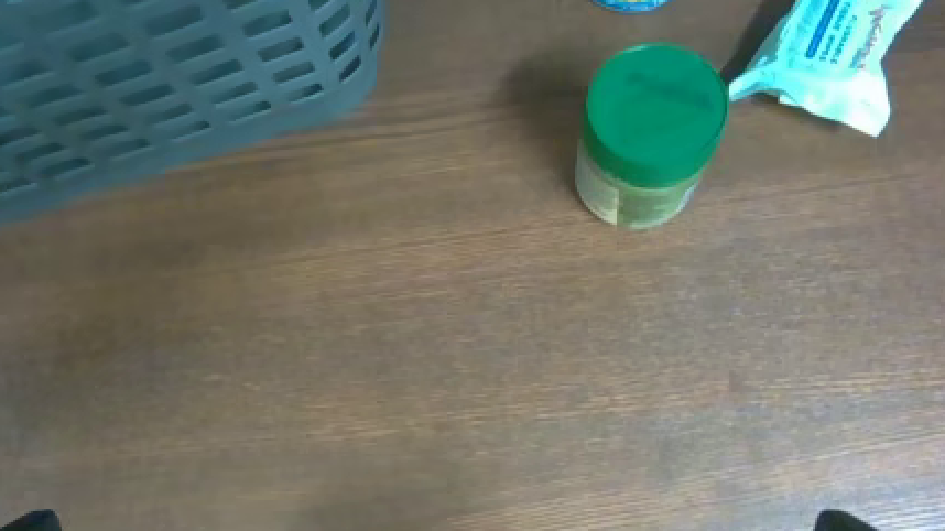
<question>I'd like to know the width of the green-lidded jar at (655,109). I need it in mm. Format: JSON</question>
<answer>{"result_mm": 61}</answer>
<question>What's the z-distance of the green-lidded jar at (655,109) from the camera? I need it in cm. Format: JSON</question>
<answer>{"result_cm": 33.7}</answer>
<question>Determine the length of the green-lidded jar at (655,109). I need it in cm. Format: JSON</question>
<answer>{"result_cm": 9.6}</answer>
